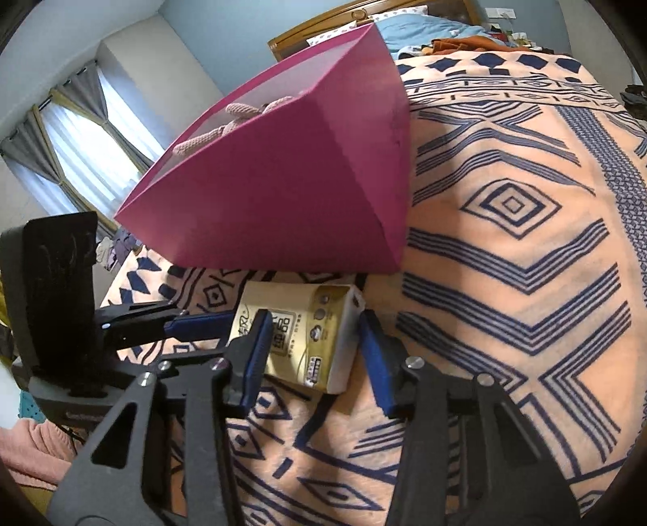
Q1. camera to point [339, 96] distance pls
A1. 7.8 centimetres

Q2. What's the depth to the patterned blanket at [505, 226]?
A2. 11.1 centimetres

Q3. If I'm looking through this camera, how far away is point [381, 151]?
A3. 11.5 centimetres

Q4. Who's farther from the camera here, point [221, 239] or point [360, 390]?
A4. point [221, 239]

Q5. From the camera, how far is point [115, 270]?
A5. 164.8 centimetres

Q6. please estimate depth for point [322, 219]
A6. 11.3 centimetres

